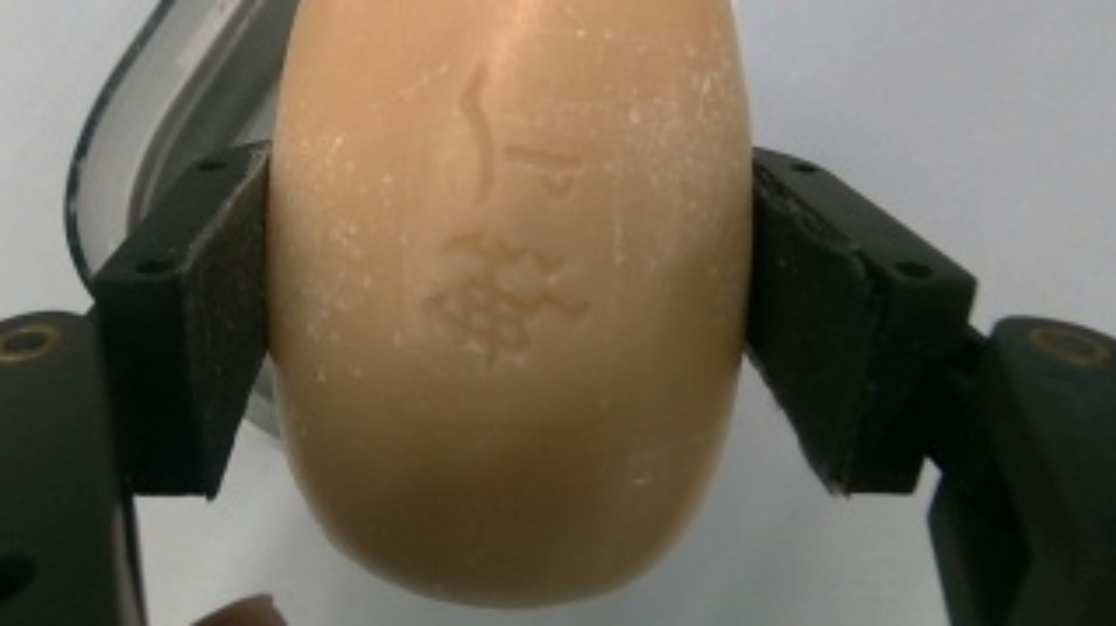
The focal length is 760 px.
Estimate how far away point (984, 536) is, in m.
0.066
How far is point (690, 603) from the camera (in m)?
0.173
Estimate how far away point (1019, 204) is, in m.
0.175
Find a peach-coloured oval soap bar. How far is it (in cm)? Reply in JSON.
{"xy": [509, 243], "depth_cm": 7.3}
